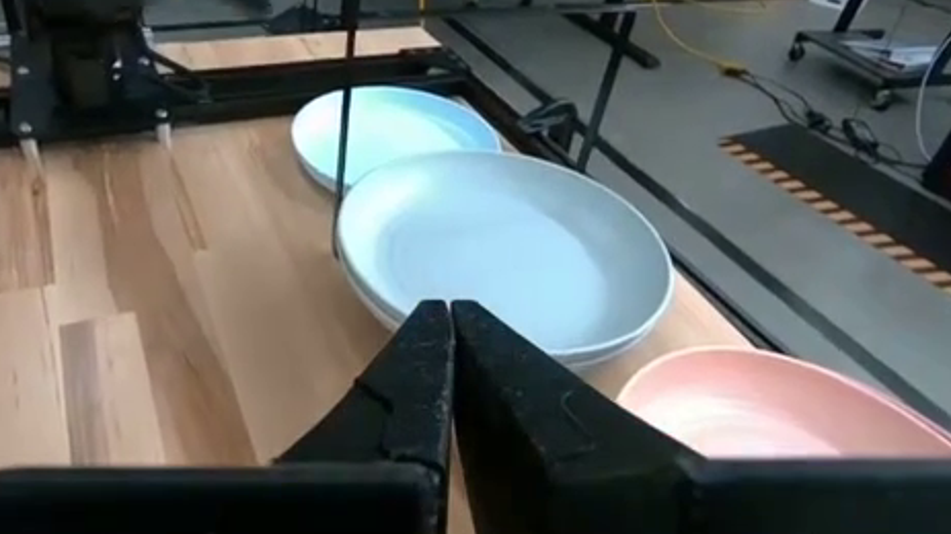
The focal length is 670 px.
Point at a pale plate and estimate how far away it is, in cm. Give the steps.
Pixel: (487, 229)
Opposite edges: (341, 216), (671, 286)
Size in pixels = √((671 - 341)² + (286 - 216)²) = 337 px
True size ≈ 19.9 cm
Distance from the camera = focal length · true size / size in pixels = 670 · 19.9 / 337 = 39.6 cm
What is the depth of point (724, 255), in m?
1.876
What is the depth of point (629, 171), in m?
2.187
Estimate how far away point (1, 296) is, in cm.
41.7
